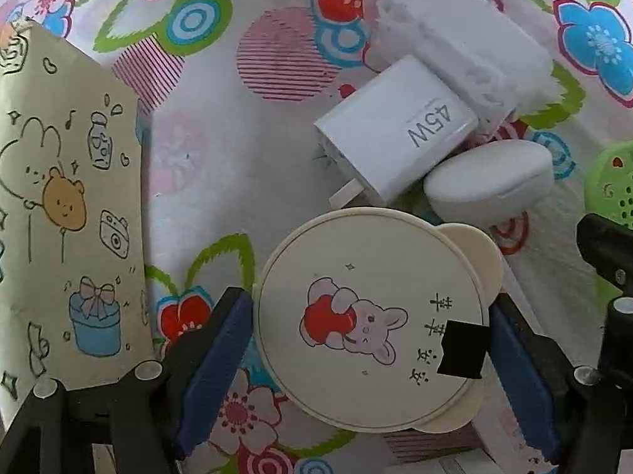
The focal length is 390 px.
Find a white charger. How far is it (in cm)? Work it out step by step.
Position in the image: (400, 125)
Opposite edges: (342, 171), (446, 85)
Span in the image = √((446 - 342)² + (171 - 85)²) = 135 px
Physical span ≈ 5.8 cm
Depth = focal length · physical span / span in the image = 390 · 5.8 / 135 = 16.8 cm
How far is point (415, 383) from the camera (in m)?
0.107
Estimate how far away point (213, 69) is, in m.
0.190
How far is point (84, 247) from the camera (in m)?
0.108
